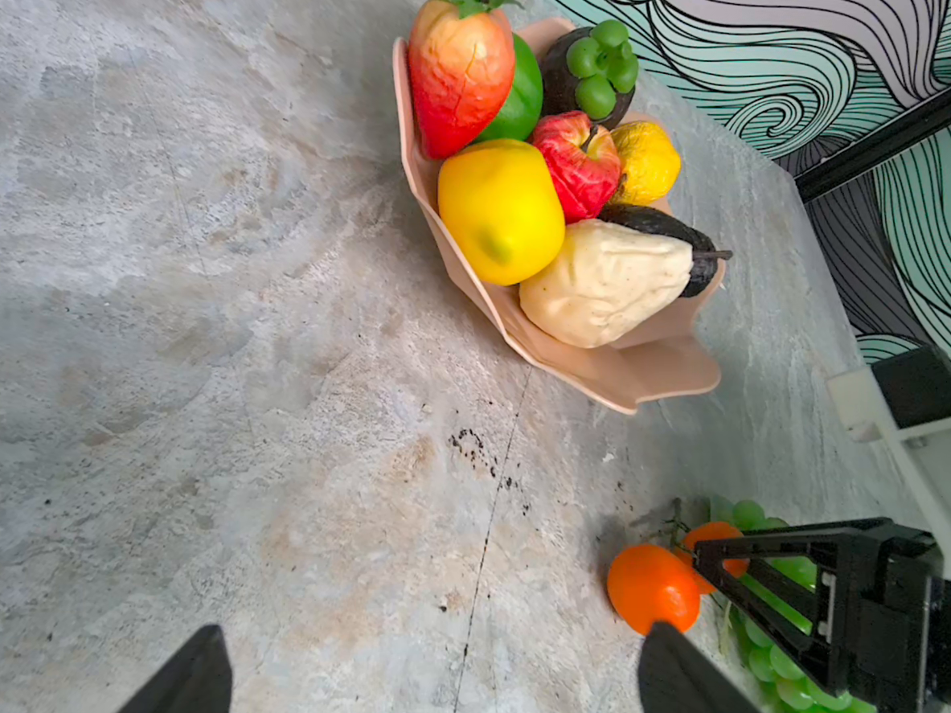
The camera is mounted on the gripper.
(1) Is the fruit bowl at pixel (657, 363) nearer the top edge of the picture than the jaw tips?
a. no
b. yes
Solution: b.
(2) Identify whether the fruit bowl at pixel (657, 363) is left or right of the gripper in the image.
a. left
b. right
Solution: b.
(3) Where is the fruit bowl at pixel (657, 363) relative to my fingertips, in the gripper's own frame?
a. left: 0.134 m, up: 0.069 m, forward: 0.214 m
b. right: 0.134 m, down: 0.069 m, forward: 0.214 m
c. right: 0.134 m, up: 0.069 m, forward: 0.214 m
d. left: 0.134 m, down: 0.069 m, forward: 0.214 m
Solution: b.
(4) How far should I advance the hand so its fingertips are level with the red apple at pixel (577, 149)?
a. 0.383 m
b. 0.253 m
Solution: b.
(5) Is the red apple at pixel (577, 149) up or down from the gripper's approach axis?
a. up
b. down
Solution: a.
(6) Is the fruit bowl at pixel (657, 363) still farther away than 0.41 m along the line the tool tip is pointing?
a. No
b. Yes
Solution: a.
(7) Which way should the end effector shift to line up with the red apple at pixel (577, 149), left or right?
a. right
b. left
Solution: a.
